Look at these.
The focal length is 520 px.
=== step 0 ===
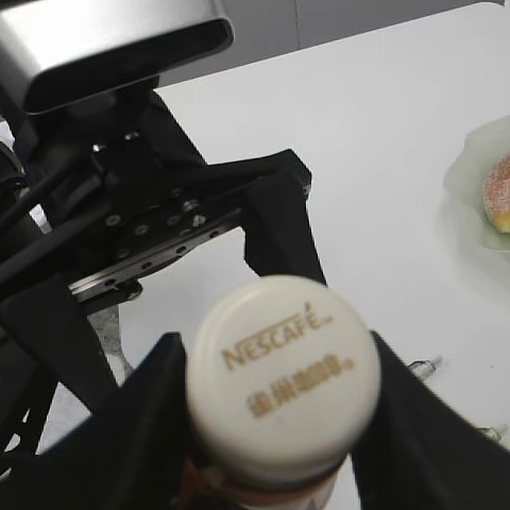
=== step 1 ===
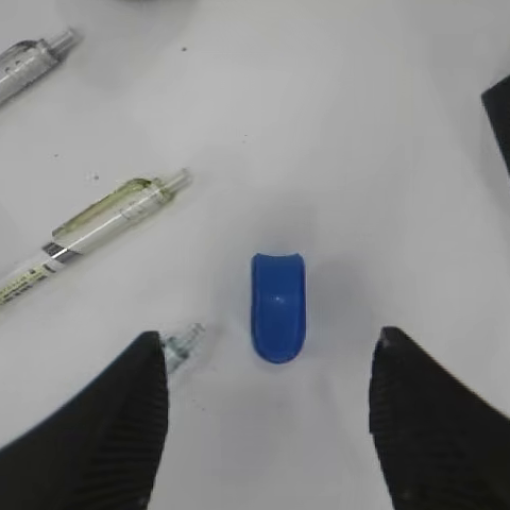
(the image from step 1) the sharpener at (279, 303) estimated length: 3.9 cm
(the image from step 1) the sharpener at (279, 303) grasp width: 1.9 cm
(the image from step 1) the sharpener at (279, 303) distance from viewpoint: 18.2 cm
